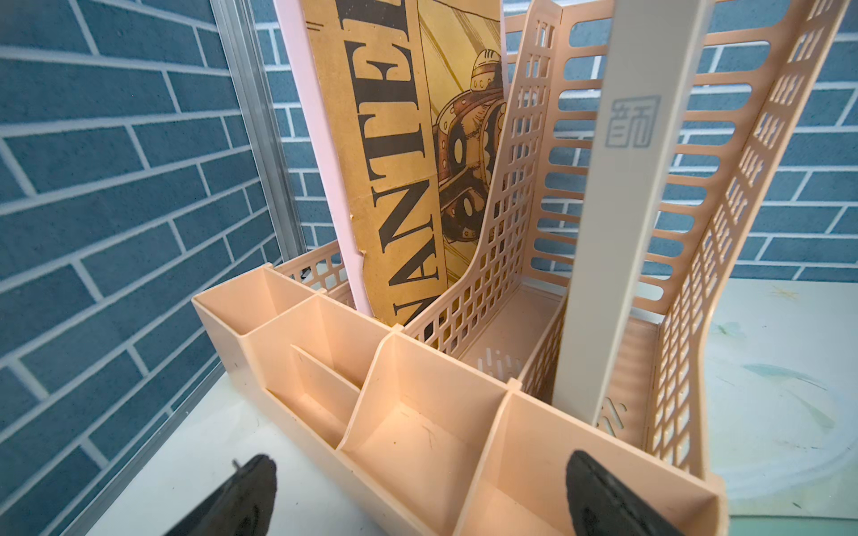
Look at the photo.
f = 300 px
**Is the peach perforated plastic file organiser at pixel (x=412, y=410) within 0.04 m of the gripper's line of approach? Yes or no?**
no

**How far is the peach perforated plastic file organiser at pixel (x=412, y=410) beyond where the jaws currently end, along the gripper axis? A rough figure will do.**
4 in

